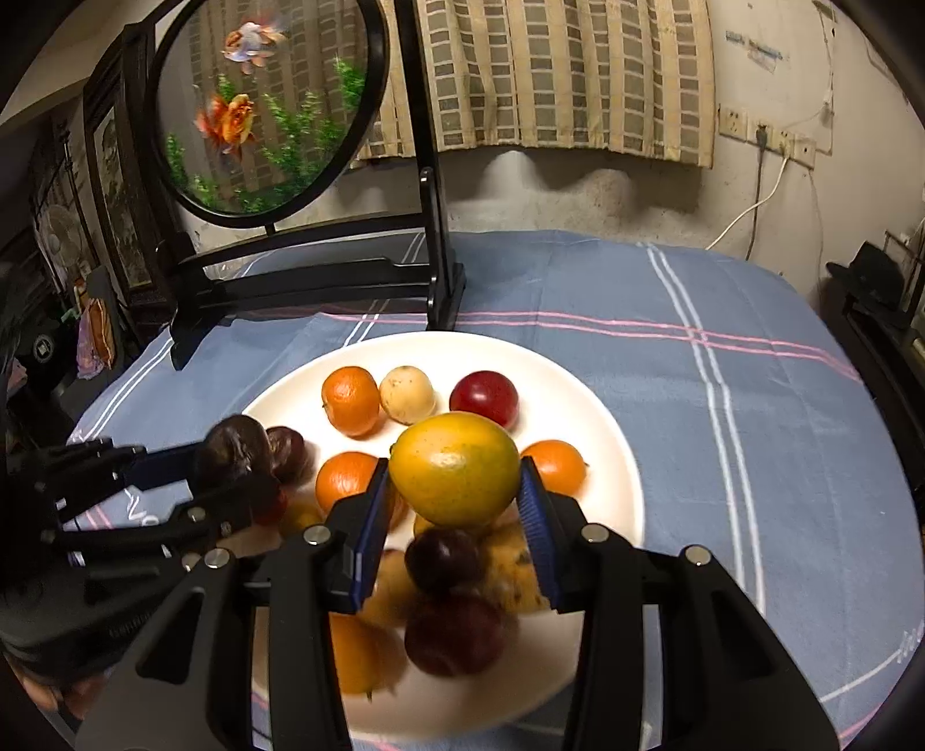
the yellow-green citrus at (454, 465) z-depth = 98 mm
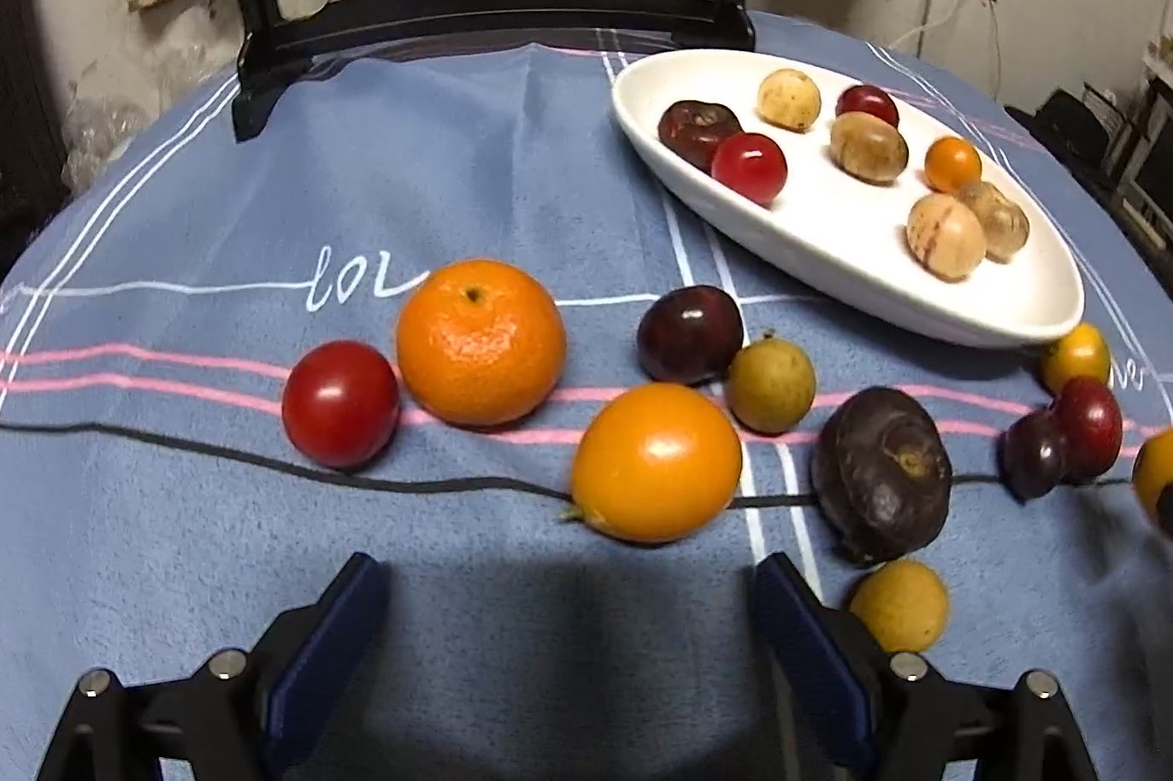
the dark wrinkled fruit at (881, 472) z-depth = 112 mm
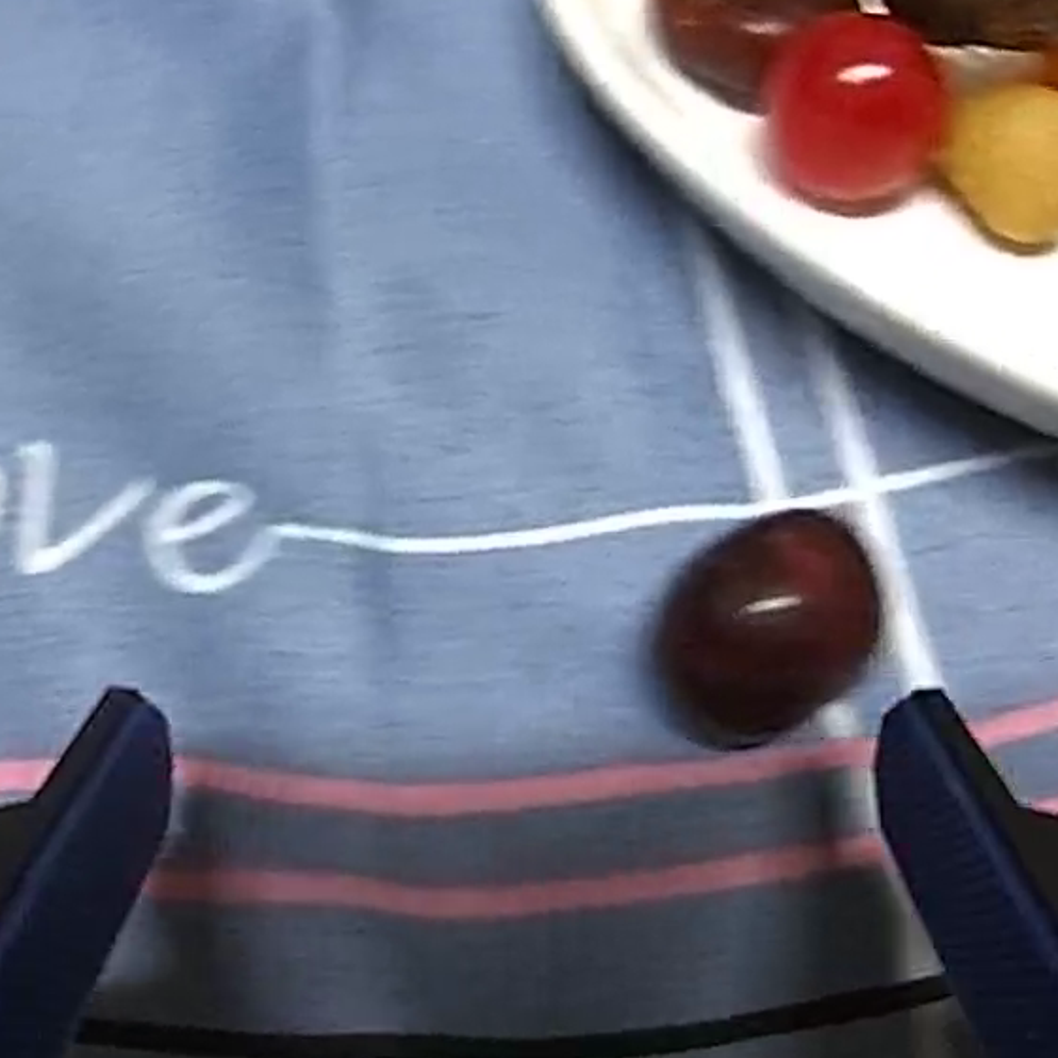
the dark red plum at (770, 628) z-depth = 130 mm
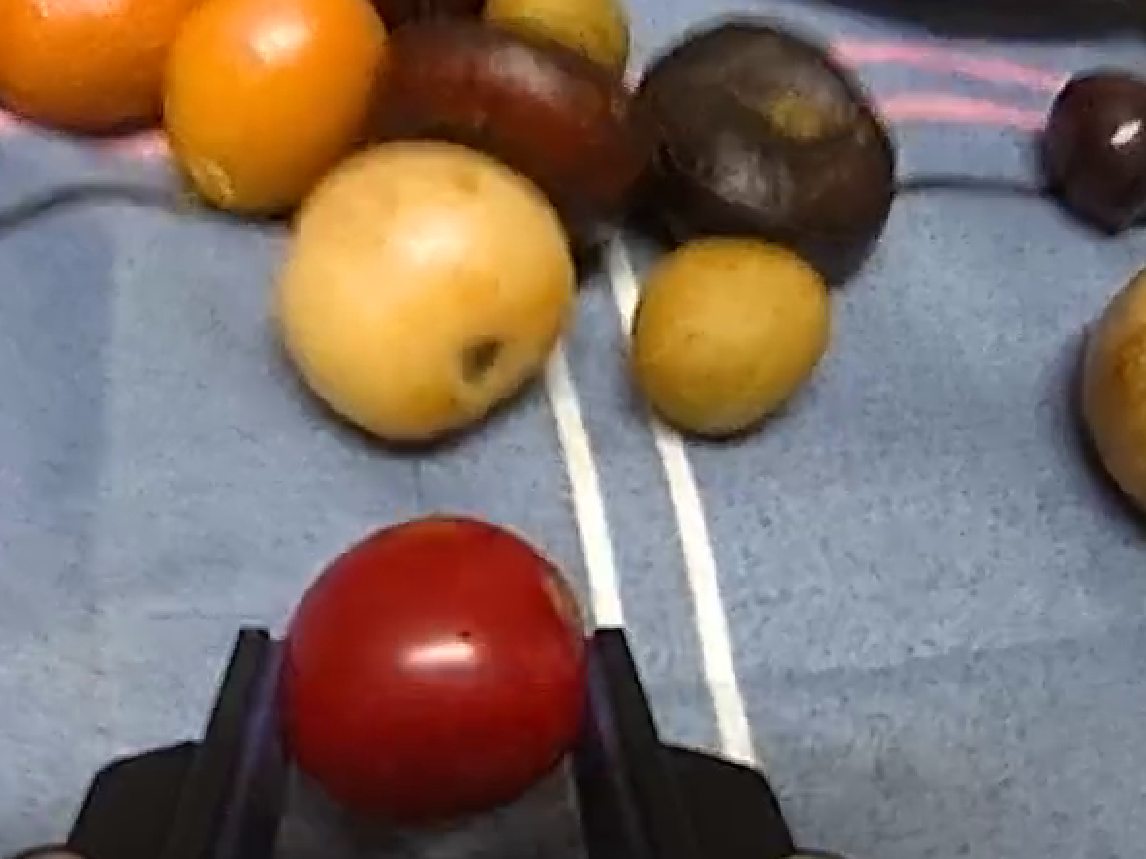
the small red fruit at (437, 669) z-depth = 103 mm
